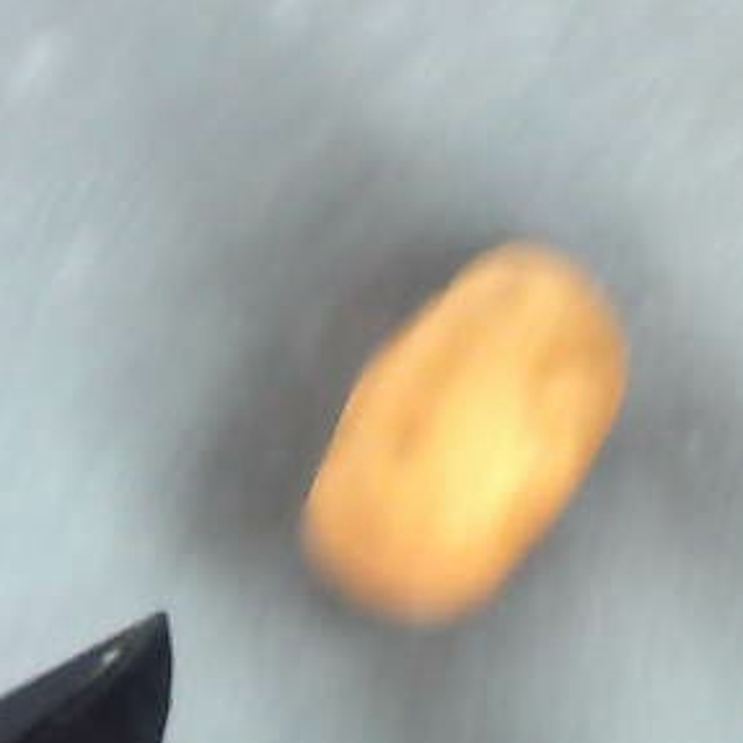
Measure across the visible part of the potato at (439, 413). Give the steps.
True size ≈ 6.0 cm
Endpoints: (370, 358), (560, 510)
Apparent size = √((560 − 370)² + (510 − 358)²) = 243 px
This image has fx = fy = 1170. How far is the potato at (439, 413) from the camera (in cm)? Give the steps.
Distance from the camera = focal length × true size ÷ apparent size = 1170 × 6.0 ÷ 243 = 28.9 cm
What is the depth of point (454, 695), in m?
0.310
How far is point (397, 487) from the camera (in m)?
0.276
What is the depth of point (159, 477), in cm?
33.6
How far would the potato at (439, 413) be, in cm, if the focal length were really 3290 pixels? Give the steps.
Distance from the camera = focal length × true size ÷ apparent size = 3290 × 6.0 ÷ 243 = 81.2 cm
